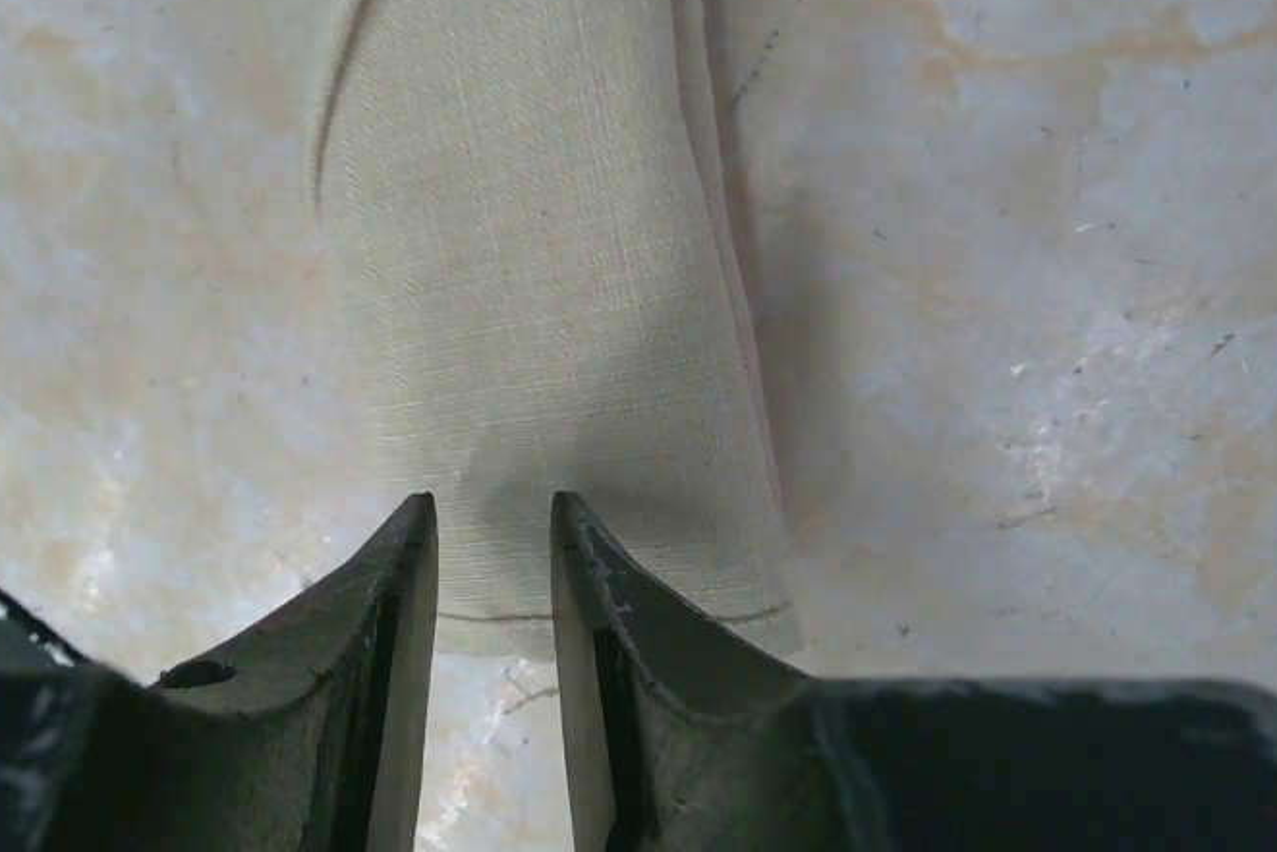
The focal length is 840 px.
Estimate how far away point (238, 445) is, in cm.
22.1
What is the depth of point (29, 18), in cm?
21.4
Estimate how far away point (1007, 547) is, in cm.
15.0
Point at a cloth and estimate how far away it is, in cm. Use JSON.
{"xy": [489, 49], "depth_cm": 15.3}
